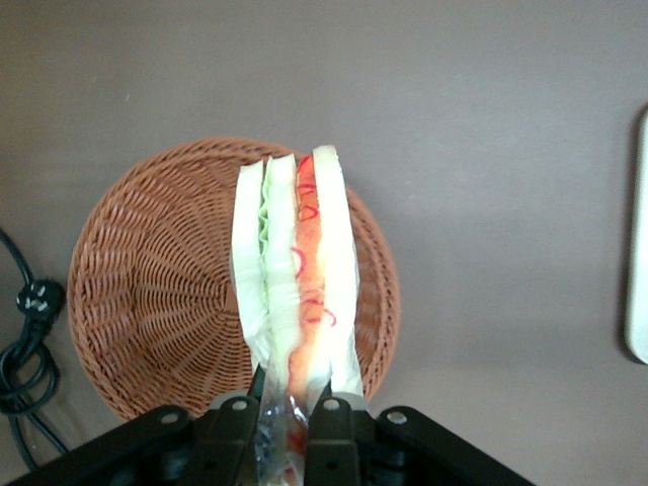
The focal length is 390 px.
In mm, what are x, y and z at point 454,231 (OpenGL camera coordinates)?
(126, 17, -387)

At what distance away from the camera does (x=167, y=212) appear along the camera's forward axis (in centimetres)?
37.6

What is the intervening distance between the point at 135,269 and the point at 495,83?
393 mm

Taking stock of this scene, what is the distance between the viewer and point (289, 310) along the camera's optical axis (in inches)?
5.65

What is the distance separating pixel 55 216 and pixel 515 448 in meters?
0.53

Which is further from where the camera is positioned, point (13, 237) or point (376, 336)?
point (13, 237)

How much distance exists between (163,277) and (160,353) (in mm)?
79

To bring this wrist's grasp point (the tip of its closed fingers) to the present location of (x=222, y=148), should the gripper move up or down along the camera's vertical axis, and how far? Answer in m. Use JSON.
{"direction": "up", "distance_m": 0.136}

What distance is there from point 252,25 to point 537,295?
38.3cm

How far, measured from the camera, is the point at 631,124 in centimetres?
37.5

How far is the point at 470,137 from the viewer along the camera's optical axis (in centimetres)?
37.8

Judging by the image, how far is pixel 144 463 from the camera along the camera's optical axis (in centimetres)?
9.8

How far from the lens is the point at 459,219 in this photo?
38.6 centimetres

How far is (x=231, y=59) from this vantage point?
1.227 ft

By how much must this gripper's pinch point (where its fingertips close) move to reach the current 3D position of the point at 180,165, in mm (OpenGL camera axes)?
(-113, 123, -172)

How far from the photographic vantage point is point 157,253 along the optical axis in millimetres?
380

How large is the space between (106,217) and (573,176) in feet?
1.43

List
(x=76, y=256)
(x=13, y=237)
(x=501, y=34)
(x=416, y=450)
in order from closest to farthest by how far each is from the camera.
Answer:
(x=416, y=450) < (x=76, y=256) < (x=501, y=34) < (x=13, y=237)

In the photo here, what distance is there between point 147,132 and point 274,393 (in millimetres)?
338

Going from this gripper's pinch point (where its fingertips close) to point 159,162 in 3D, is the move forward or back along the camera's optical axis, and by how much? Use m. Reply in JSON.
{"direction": "forward", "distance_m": 0.167}

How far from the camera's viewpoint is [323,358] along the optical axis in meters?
0.14

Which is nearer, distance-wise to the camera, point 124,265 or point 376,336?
point 376,336

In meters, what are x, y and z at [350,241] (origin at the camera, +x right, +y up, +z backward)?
(0.010, 0.003, -0.158)

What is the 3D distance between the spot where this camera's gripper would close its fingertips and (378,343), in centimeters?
18.8

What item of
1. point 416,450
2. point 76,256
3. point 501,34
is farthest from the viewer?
point 501,34

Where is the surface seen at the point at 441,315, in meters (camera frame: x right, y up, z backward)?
(0.116, -0.068, -0.397)
